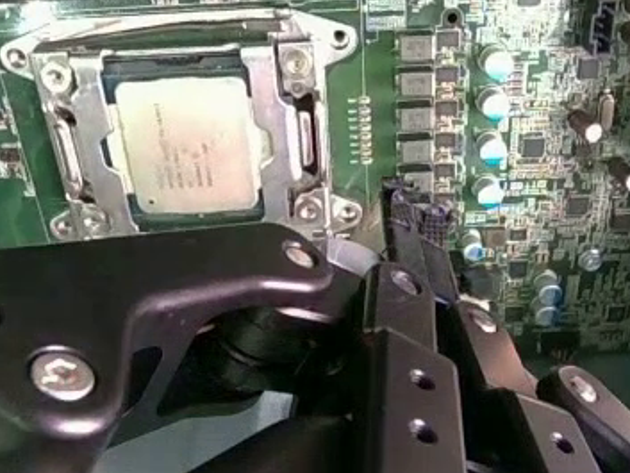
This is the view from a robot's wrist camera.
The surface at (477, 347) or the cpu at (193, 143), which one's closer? The surface at (477, 347)
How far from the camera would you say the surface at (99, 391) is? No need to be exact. 7 centimetres
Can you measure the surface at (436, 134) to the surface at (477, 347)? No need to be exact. 11 centimetres
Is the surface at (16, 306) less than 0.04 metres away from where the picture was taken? Nope
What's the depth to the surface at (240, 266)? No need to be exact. 11 centimetres
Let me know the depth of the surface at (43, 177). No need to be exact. 23 centimetres
